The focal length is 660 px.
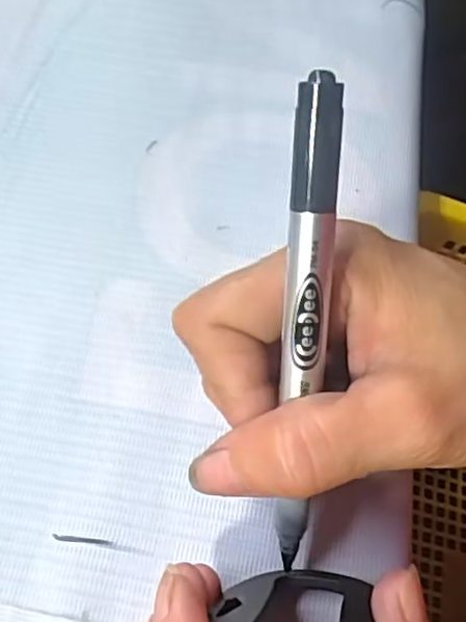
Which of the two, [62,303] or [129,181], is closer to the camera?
[62,303]

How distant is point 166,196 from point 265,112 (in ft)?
0.192

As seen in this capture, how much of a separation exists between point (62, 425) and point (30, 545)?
38mm

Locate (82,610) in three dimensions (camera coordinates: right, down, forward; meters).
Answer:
(-0.042, 0.084, 0.178)

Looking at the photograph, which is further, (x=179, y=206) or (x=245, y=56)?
(x=245, y=56)

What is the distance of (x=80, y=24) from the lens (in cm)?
30.3

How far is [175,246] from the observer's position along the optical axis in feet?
0.796

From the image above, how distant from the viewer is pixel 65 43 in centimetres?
29.7

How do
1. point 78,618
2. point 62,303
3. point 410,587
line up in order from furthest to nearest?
point 62,303 > point 78,618 > point 410,587

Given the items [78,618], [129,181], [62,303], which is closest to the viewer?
[78,618]

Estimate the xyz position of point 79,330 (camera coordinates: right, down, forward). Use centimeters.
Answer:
(-5.3, 0.7, 22.5)

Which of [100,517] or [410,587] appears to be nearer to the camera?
[410,587]

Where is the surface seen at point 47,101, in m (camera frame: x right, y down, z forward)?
(-0.077, -0.086, 0.278)

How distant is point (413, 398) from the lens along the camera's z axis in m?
0.144

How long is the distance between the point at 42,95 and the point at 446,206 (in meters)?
0.182

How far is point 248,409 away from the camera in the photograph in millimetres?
159

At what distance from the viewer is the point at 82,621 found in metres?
0.176

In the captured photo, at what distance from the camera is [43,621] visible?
0.578 feet

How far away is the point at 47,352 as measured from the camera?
0.220 m

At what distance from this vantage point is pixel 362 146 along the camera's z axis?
269mm

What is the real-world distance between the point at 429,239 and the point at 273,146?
0.300 feet

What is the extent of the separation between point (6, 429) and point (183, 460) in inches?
2.25
